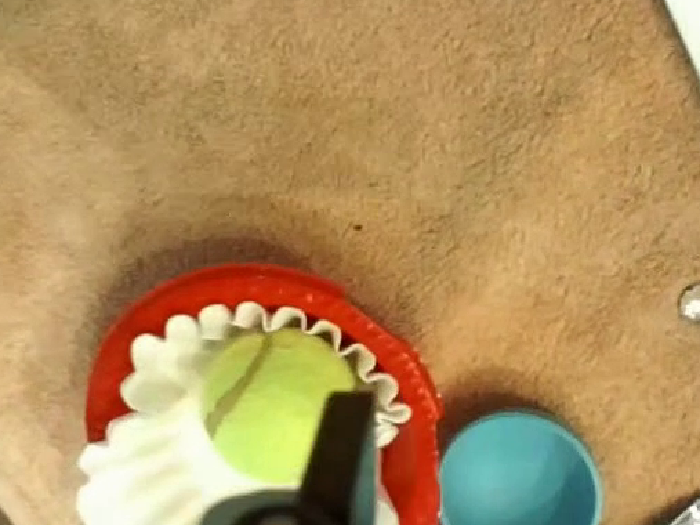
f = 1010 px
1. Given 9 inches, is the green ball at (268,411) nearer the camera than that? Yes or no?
no
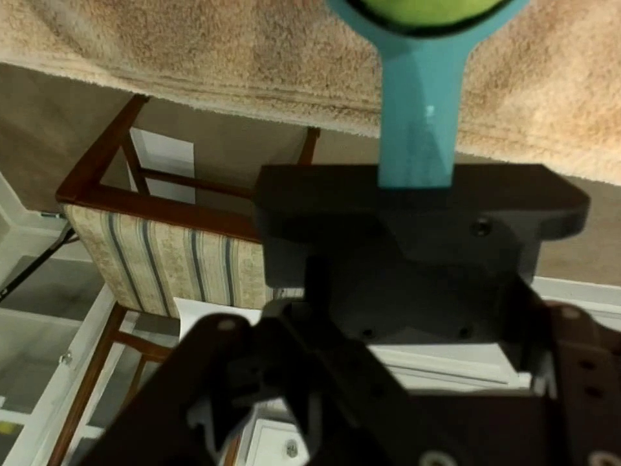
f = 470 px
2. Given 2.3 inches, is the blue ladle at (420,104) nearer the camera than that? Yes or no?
no
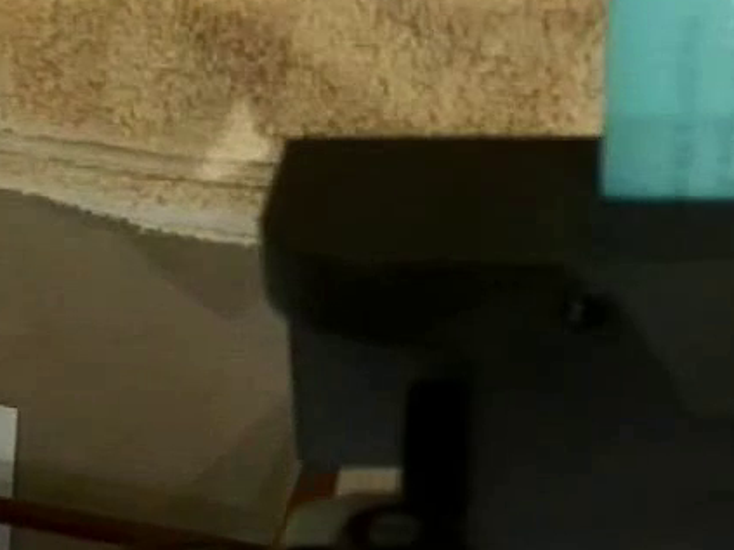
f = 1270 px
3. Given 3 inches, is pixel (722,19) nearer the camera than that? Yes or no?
no
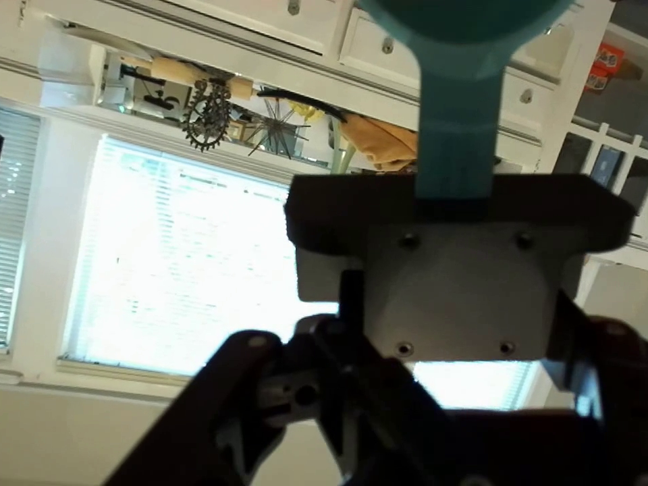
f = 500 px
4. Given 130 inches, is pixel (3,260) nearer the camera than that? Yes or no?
yes
